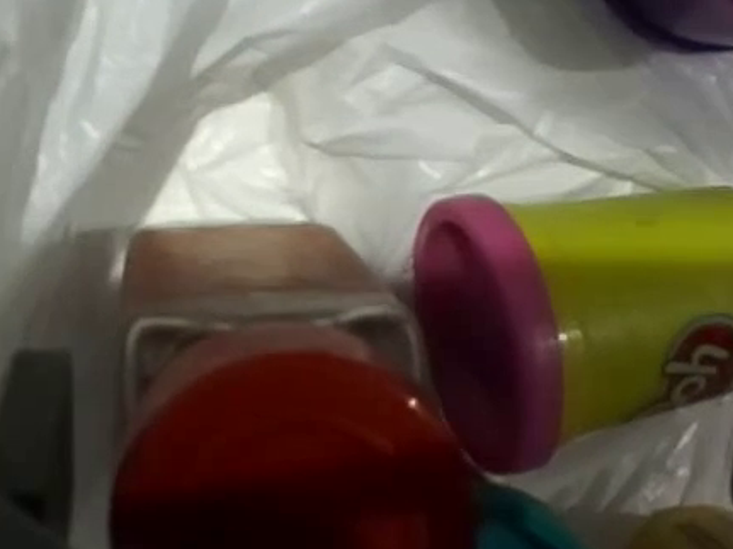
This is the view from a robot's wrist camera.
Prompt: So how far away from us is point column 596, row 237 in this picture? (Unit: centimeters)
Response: 22.2 cm

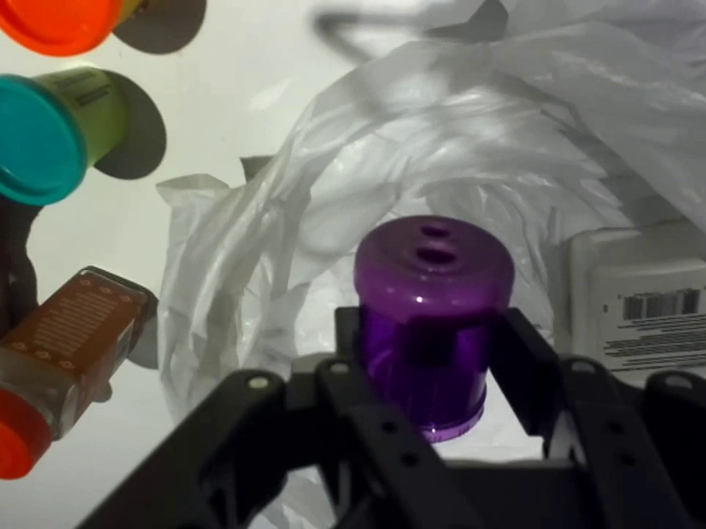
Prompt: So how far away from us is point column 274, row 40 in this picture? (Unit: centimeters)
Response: 22.0 cm

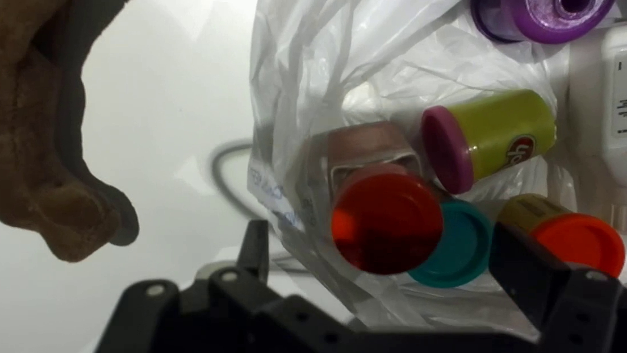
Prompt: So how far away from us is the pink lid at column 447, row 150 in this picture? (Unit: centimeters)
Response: 22.2 cm

